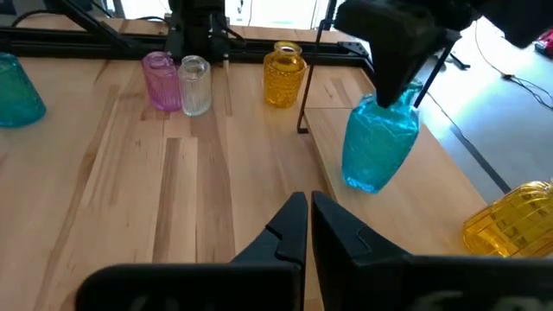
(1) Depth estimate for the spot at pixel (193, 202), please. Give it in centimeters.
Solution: It's roughly 35.2 centimeters from the lens.
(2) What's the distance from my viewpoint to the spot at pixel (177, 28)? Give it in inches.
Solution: Maybe 23.7 inches.
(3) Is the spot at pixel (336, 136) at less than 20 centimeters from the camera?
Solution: No.
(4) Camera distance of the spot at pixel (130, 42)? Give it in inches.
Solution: That's 21.1 inches.
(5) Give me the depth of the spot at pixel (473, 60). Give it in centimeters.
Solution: 290.2 centimeters or so.
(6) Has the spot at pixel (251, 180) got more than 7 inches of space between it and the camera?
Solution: Yes.
